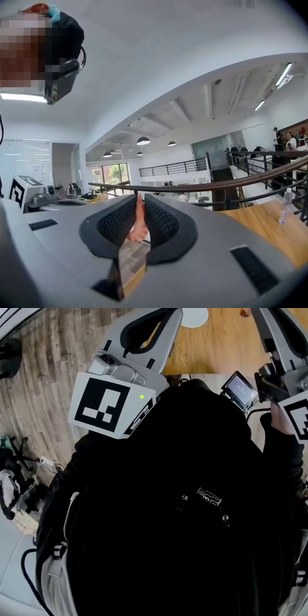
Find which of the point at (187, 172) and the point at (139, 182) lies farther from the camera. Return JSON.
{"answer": "point at (139, 182)"}
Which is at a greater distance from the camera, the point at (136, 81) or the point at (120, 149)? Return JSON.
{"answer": "point at (120, 149)"}
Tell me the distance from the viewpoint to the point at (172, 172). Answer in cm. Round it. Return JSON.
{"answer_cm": 597}
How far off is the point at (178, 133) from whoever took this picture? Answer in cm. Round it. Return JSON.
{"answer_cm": 570}
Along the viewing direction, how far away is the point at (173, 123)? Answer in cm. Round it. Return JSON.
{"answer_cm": 496}
